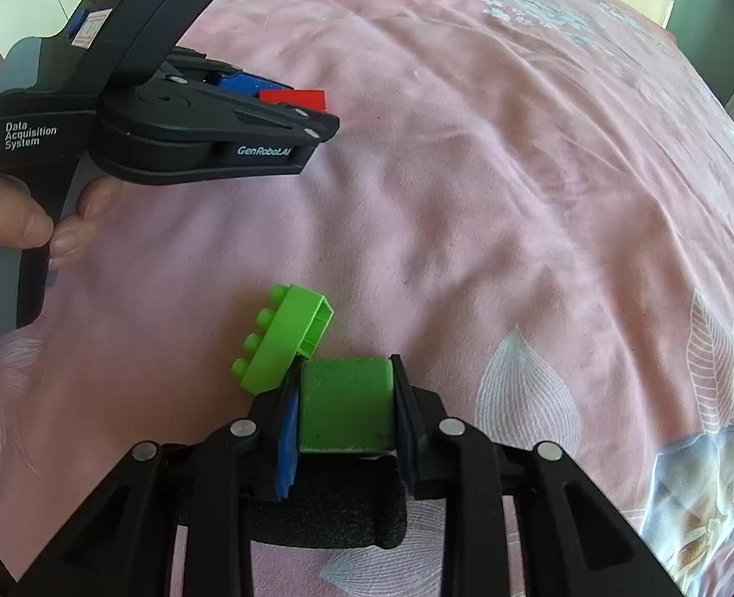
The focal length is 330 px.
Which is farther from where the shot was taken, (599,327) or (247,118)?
(599,327)

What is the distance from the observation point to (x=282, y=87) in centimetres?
16.1

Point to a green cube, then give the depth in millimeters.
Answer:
(346,402), 93 millimeters

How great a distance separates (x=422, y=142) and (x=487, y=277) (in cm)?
8.4

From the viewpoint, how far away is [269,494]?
6.2 cm

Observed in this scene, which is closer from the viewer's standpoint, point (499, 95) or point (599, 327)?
point (599, 327)

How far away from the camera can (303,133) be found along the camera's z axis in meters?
0.110

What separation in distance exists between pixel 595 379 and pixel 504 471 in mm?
85

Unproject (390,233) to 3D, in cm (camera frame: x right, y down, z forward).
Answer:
(1.0, -2.8, 14.3)

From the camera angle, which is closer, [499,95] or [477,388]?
[477,388]

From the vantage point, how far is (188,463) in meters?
0.063

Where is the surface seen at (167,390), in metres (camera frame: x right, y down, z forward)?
(-0.083, 0.039, 0.115)

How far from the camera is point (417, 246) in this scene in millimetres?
140

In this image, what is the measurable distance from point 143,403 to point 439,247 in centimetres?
14.7

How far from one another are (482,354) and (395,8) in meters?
0.366

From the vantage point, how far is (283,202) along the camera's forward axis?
14.9 centimetres

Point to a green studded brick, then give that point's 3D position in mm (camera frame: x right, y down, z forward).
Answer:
(285, 338), at (-28, 14, 111)

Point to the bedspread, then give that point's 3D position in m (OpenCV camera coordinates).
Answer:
[510, 177], at (0.078, -0.064, 0.157)

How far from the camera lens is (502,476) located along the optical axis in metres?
0.065

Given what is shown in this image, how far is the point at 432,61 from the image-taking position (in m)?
0.207
